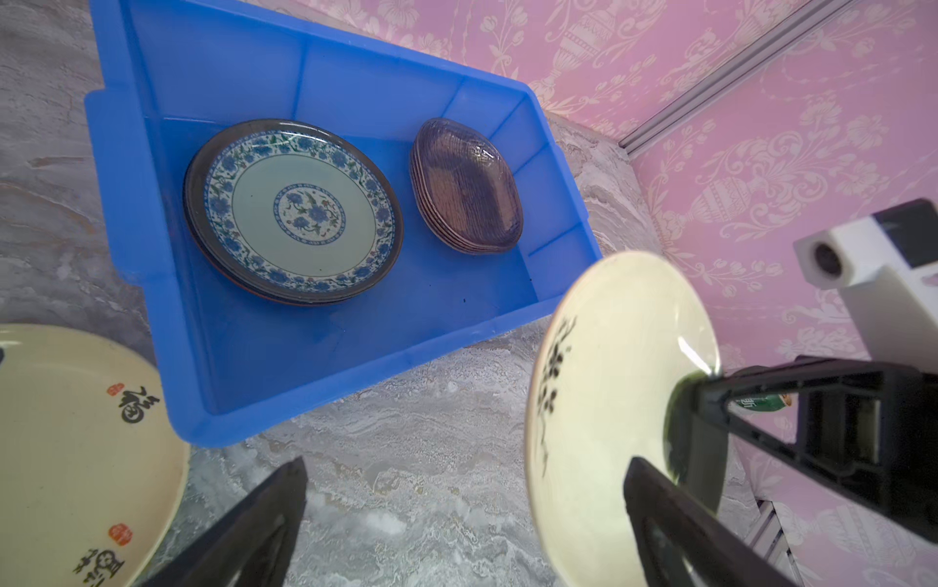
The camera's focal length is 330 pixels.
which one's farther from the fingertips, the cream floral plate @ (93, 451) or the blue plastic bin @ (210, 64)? The blue plastic bin
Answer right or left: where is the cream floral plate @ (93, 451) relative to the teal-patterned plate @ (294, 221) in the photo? Left
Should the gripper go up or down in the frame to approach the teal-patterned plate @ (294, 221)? Up
